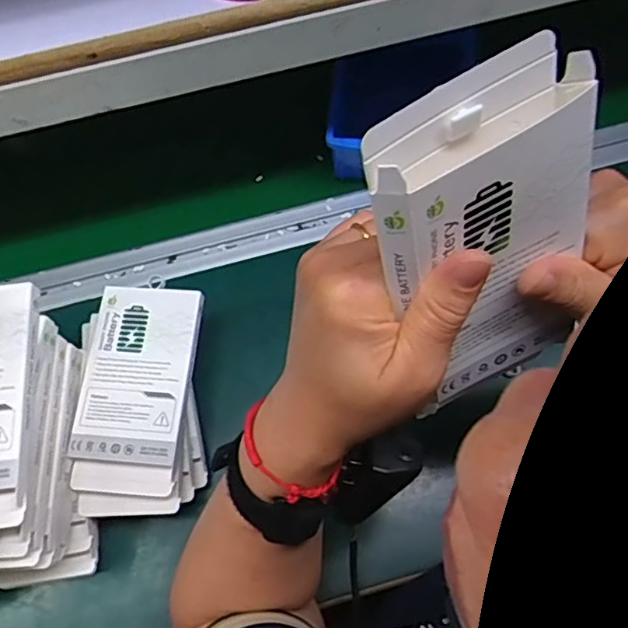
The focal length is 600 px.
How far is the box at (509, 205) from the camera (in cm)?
23.4
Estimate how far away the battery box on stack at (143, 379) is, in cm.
45.3
